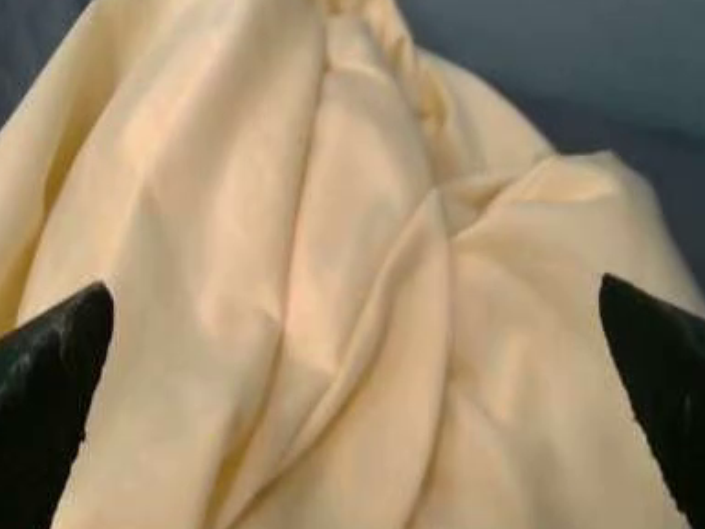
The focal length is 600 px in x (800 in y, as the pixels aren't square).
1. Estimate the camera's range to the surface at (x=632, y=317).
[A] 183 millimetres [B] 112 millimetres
B
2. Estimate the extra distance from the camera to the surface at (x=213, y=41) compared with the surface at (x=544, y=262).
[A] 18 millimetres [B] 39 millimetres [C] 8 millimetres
B
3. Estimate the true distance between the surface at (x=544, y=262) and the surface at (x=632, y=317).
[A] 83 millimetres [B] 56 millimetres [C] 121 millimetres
C
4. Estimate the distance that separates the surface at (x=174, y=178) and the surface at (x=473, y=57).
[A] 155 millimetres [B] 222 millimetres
B
